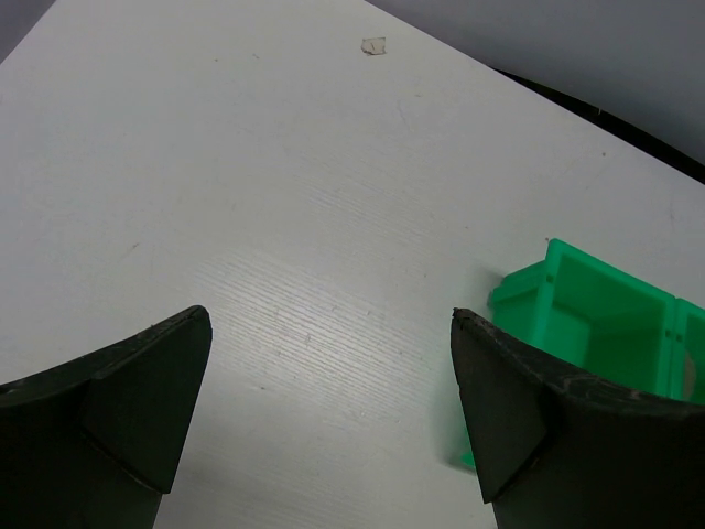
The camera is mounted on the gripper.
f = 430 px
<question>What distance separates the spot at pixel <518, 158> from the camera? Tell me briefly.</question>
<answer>Approximately 449 mm.</answer>
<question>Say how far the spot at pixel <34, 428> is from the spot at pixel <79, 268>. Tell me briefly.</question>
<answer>I get 299 mm.</answer>
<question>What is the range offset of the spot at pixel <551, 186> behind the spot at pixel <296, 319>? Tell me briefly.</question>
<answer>Roughly 99 mm.</answer>
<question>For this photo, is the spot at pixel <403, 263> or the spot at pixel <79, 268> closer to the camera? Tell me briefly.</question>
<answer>The spot at pixel <79, 268> sits closer.</answer>
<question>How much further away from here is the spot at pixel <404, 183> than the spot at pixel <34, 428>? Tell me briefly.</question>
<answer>Estimated 343 mm.</answer>
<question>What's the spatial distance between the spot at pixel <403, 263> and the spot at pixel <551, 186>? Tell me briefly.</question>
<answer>193 mm or so.</answer>
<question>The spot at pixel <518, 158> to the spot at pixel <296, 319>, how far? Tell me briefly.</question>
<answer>Around 287 mm.</answer>
